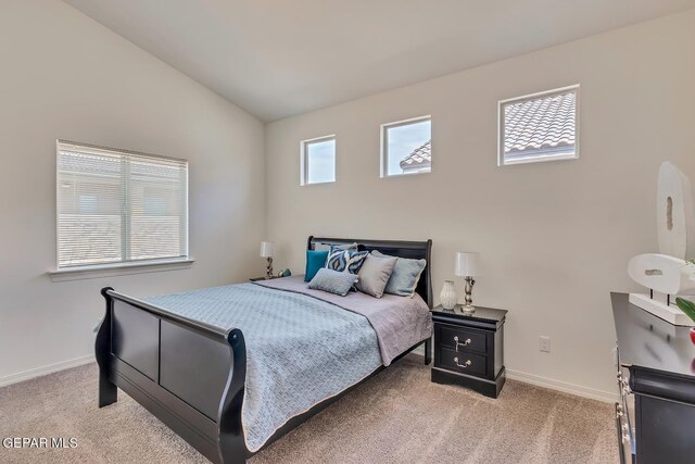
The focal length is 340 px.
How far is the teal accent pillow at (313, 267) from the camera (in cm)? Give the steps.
Opposite edges: (308, 249), (308, 282)
Real span ≈ 35.6 cm
Apparent span = 282 − 249 = 33 px
Distance from the camera = focal length × real span / apparent span = 340 × 35.6 / 33 = 366.8 cm
